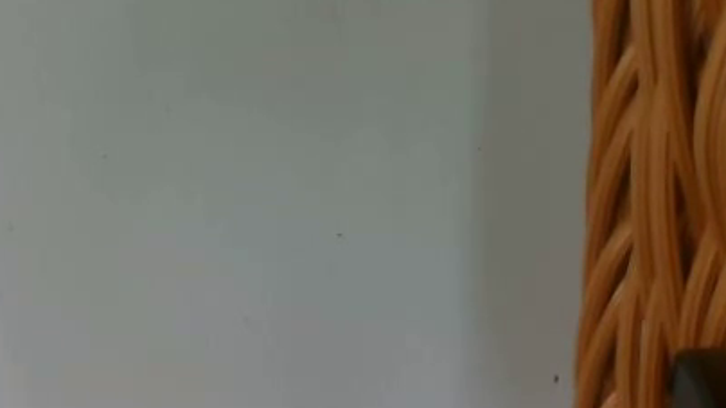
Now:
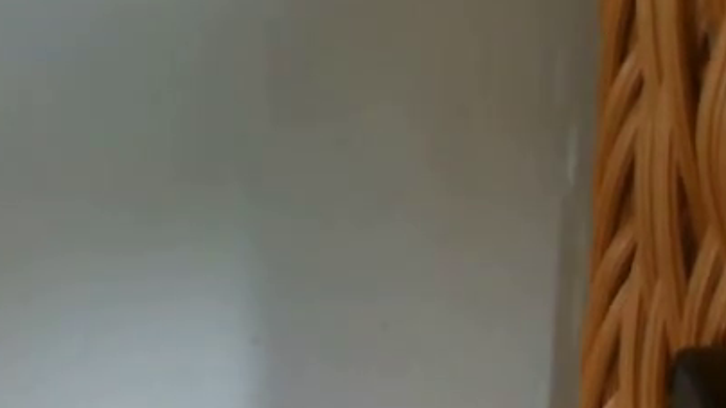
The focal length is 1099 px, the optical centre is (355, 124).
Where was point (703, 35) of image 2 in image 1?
moved
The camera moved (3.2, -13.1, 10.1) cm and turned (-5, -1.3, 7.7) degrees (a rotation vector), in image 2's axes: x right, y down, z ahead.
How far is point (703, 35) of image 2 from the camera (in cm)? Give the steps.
Match in image 1: it moved, so can't triangulate
Depth ≈ 12.3 cm
